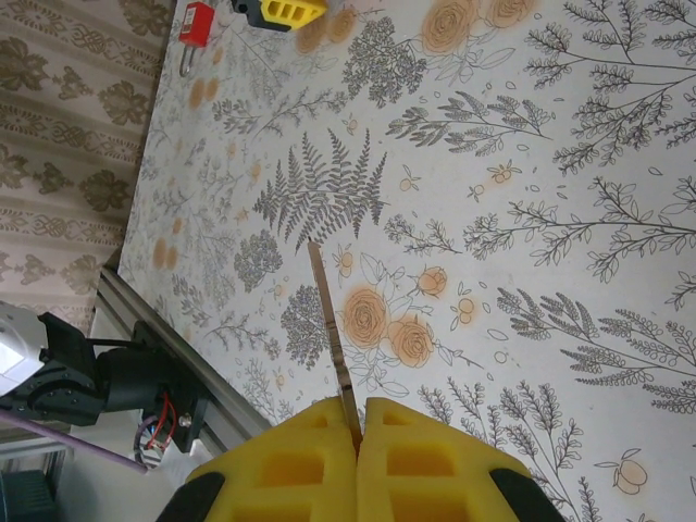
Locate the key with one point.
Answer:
[330, 326]

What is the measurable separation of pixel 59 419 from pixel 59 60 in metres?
0.504

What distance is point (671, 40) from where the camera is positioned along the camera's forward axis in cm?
17.9

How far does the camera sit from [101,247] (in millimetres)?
694

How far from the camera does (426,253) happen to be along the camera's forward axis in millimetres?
253

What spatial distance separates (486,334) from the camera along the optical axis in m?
0.221

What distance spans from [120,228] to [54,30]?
0.294m

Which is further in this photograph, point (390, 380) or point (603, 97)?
point (390, 380)

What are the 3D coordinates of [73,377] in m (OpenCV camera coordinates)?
(-0.249, 0.105, 0.377)

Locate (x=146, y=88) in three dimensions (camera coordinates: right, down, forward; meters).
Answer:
(-0.330, -0.277, 0.678)

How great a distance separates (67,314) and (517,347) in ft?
2.384

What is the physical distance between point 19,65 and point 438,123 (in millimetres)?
620

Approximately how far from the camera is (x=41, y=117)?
1.971 ft

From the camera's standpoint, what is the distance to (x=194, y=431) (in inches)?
16.20

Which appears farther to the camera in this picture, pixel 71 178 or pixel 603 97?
pixel 71 178

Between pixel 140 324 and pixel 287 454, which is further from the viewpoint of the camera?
pixel 140 324

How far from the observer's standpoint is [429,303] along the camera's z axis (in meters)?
0.248

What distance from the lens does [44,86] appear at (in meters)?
0.593
